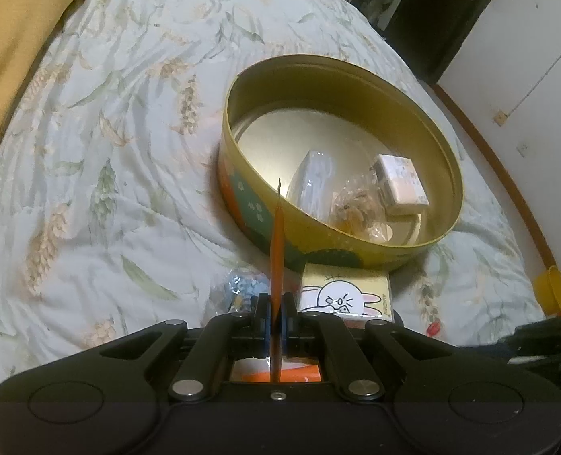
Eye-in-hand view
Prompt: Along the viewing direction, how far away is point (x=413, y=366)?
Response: approx. 63 millimetres

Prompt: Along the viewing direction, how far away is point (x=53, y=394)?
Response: approx. 44 millimetres

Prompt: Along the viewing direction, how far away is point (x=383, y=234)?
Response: approx. 255 millimetres

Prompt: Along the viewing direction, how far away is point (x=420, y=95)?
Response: approx. 529 millimetres

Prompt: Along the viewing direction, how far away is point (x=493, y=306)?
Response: approx. 306 millimetres

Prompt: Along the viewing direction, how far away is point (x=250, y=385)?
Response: approx. 61 millimetres

